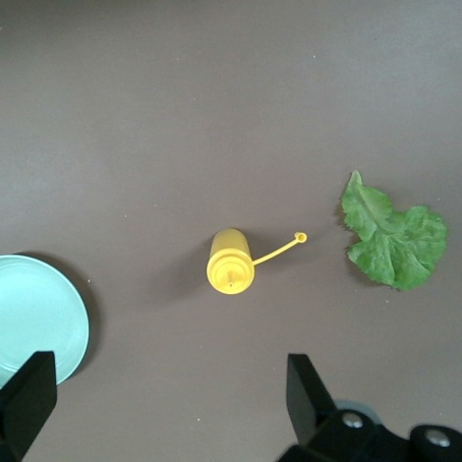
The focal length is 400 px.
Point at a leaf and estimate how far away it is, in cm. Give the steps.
Location: (400, 247)
Edges: (345, 215), (435, 262)
Size in the image = √((435 − 345)² + (262 − 215)²) = 102 px
Physical size ≈ 13.5 cm
Depth = focal length × physical size ÷ size in the image = 400 × 13.5 ÷ 102 = 52.9 cm
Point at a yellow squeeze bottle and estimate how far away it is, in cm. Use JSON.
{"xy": [231, 266], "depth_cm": 38.1}
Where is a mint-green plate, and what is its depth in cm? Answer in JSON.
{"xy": [13, 308], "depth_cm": 55.0}
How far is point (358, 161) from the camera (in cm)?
50.8
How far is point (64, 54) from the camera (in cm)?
50.9
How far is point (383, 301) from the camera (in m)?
0.531
